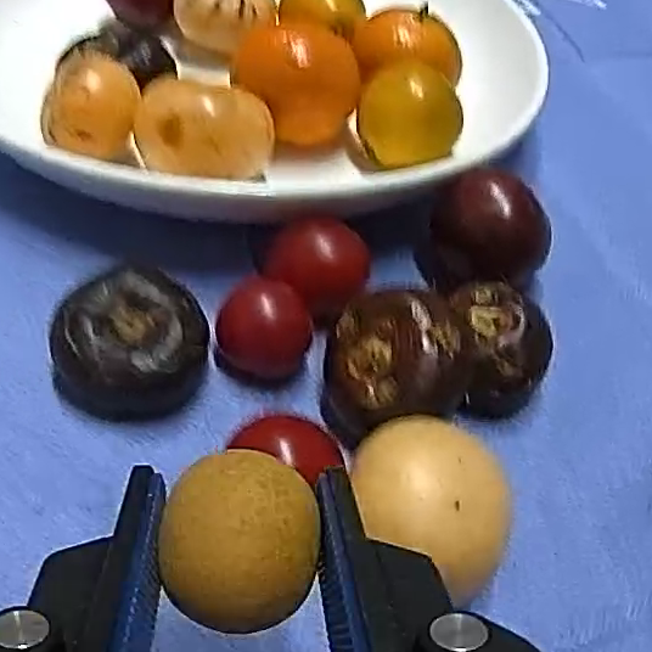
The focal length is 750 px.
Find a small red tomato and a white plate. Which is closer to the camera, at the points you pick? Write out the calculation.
Small red tomato: at (260, 320), depth ≈ 19.9 cm
White plate: at (4, 34), depth ≈ 31.4 cm
Depths: 19.9 < 31.4
Answer: small red tomato
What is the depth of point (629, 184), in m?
0.283
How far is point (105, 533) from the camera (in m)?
0.178
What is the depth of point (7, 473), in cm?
18.8
